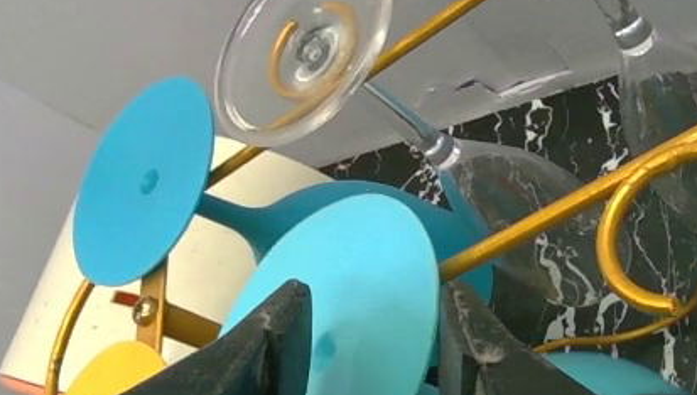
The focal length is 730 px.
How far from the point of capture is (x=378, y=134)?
0.693 m

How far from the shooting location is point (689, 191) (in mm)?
299

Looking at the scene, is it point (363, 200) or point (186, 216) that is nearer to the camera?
point (363, 200)

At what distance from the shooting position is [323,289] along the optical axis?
0.552ft

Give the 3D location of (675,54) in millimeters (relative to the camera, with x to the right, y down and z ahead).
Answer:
(113, -49, 244)

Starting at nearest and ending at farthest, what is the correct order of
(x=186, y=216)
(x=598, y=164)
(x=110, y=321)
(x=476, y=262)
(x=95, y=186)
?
(x=476, y=262) → (x=186, y=216) → (x=95, y=186) → (x=110, y=321) → (x=598, y=164)

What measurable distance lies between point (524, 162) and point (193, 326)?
14.4 cm

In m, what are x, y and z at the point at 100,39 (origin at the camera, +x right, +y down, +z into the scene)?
(-0.207, -0.133, 0.636)

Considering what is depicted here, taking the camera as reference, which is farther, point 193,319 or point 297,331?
point 193,319

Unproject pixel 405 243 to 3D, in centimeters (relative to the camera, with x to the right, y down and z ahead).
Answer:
(1.2, 1.0, 15.2)

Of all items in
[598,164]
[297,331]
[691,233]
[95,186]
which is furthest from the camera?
[598,164]

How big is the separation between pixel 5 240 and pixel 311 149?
0.936ft

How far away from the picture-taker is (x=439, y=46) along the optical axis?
59.0cm

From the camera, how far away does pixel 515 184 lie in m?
0.288

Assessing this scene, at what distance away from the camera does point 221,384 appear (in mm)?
91

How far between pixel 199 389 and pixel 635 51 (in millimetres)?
203

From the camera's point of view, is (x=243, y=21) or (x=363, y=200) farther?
(x=243, y=21)

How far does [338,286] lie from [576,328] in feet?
1.206

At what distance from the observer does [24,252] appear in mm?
675

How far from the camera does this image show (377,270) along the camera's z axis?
0.510ft

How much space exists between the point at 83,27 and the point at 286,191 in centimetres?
28.8

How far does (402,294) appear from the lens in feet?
0.478

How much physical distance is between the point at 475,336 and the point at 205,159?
5.68 inches
